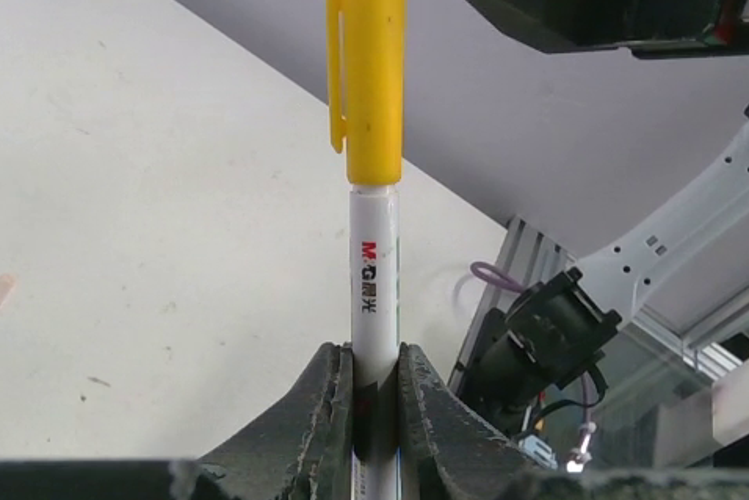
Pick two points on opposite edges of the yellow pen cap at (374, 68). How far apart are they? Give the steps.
Real size ≈ 1.5 cm
Edges: (328, 67), (403, 69)
Size in the image = √((403 − 328)² + (69 − 67)²) = 75 px
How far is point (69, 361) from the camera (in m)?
0.42
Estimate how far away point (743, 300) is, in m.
0.78
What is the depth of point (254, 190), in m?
0.62
